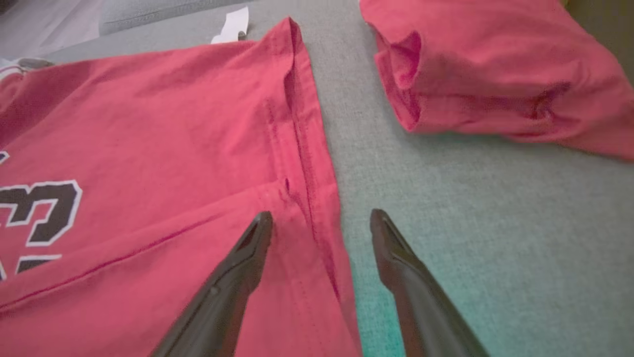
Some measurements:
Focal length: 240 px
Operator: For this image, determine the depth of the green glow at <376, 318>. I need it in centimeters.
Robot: Roughly 10.8 centimeters.
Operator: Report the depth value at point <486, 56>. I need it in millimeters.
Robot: I'd estimate 117 millimeters.
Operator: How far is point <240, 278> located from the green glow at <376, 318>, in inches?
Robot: Just about 2.6 inches.
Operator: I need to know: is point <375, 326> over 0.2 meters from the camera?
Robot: nope
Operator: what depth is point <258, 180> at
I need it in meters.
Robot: Somewhere near 0.136 meters.
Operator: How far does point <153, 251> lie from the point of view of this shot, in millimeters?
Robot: 117 millimeters.
